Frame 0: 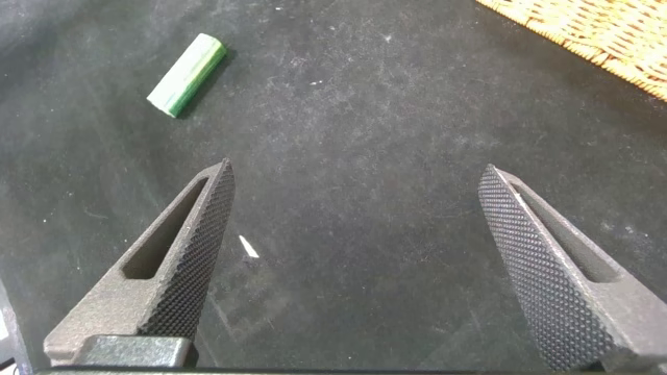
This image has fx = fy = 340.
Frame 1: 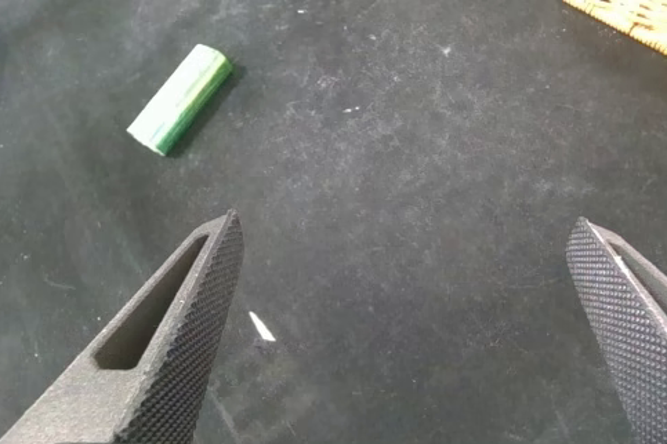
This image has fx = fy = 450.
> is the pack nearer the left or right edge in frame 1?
left
